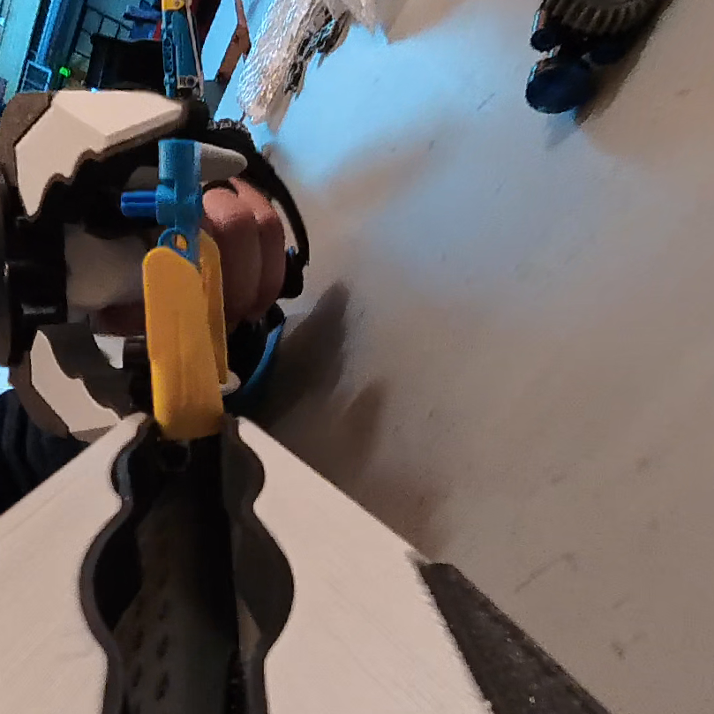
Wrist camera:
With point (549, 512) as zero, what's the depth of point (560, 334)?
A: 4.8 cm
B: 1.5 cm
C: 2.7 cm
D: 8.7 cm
C

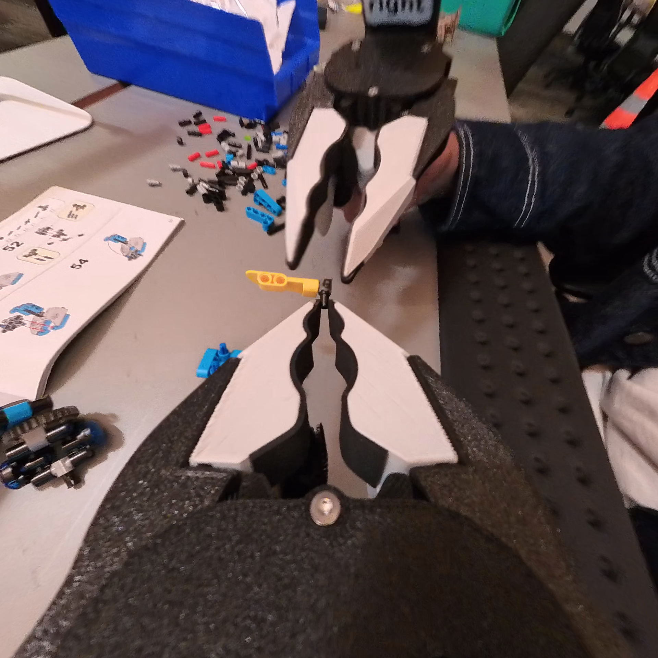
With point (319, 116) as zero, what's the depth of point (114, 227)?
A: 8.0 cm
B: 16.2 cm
A

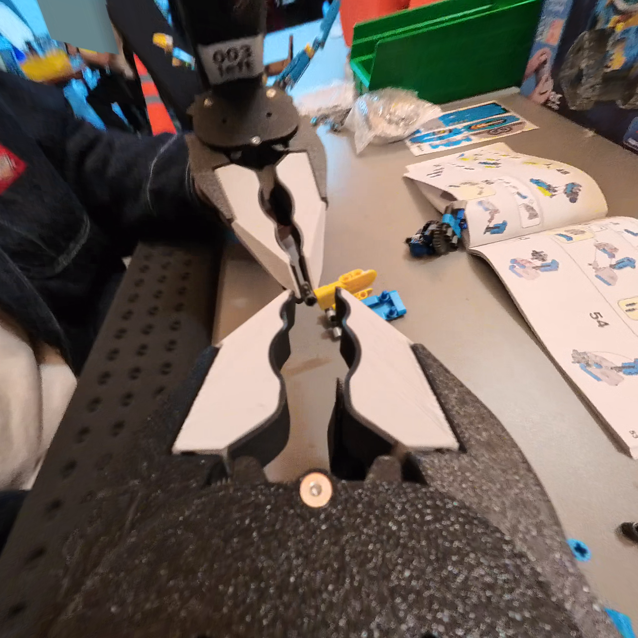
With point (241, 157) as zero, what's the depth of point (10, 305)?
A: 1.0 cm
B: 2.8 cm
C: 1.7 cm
B

